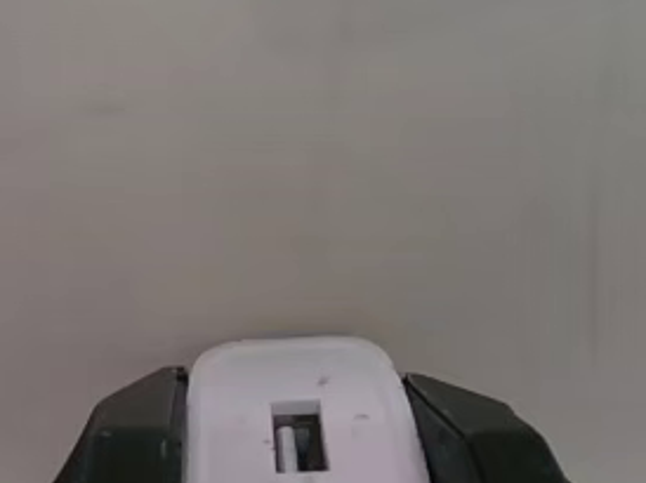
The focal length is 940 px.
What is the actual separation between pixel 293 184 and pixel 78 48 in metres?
0.025

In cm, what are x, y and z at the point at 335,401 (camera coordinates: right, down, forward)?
(0.1, 1.6, 9.3)

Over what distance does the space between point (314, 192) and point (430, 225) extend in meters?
0.013

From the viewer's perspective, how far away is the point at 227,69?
9.0cm

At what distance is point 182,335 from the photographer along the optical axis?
0.099 m

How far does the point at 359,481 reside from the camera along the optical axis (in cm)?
8.4

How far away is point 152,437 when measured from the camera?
8.2cm

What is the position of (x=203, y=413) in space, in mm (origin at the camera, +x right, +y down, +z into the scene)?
(-12, 17, 91)

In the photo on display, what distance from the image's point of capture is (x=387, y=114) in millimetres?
95

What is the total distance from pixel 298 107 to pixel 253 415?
0.031m

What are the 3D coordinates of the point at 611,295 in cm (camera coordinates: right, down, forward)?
(3.2, 0.6, 10.7)

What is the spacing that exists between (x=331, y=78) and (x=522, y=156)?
0.022 m

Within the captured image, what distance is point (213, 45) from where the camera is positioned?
89mm

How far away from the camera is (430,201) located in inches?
3.87

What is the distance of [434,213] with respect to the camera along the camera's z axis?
0.099 m

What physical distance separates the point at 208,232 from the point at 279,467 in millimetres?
25

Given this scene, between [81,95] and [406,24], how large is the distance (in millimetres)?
32

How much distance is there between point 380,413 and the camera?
0.300ft
